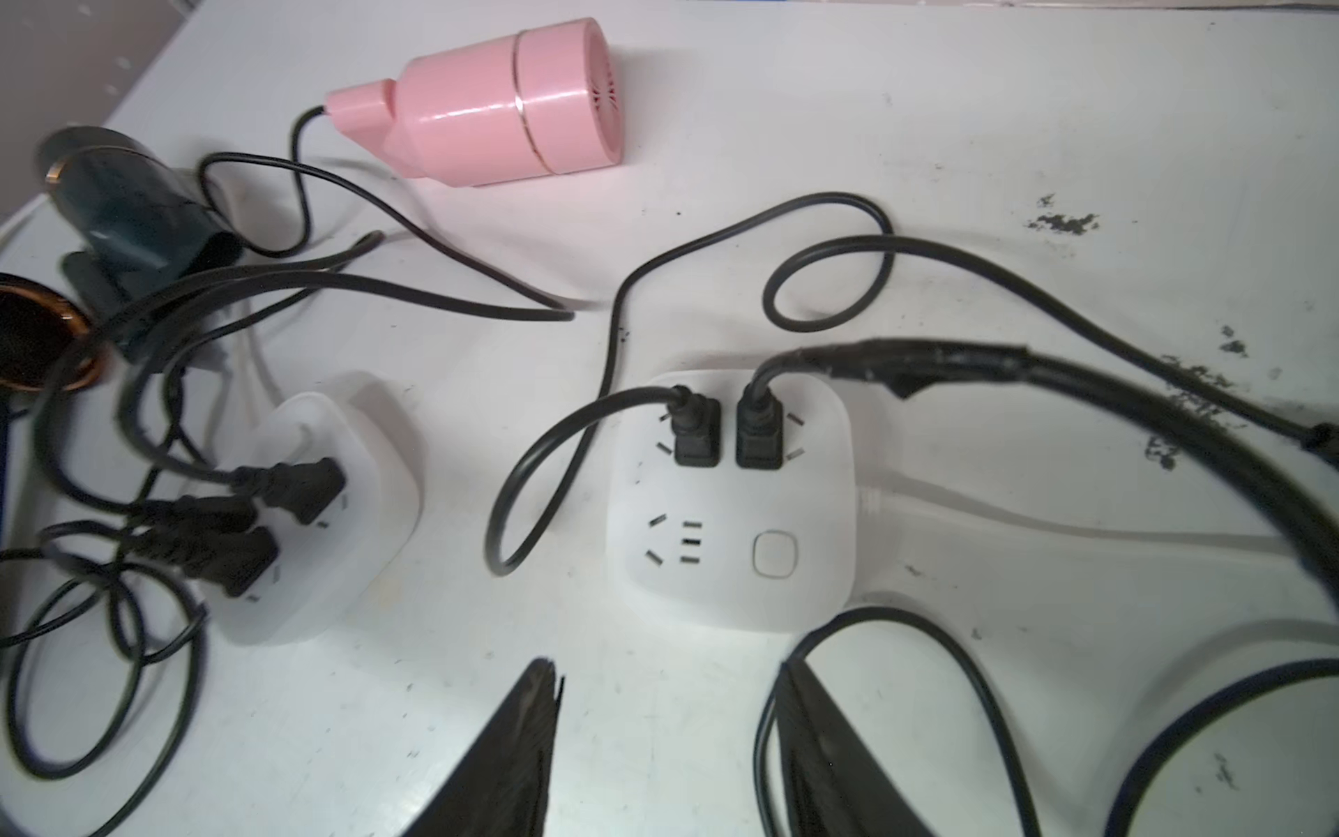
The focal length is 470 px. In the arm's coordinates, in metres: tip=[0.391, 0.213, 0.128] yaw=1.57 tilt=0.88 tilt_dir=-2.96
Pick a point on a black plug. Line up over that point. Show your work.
Black plug: pixel (760, 413)
Spot straight below the gripper: (726, 652)
Offset right in the picture: about 0.022 m
Offset up in the picture: about 0.073 m
Picture right, in the arm's axes = (cos(yaw), sin(yaw)) = (cos(1.57), sin(1.57)) = (0.001, 1.000)
Picture up, in the arm's axes = (-sin(yaw), cos(yaw)) = (-1.000, 0.001)
Move = offset right * picture right + offset up * picture up = 0.022 * (0.001, 1.000) + 0.073 * (-1.000, 0.001) = (-0.073, 0.022) m
Target = tip + move = (0.391, 0.213) + (-0.073, 0.022) = (0.318, 0.235) m
Distance to move = sqrt((-0.073)^2 + 0.022^2) = 0.076 m
Lined up to begin with (within 0.02 m)? 0.076 >= 0.02, so no
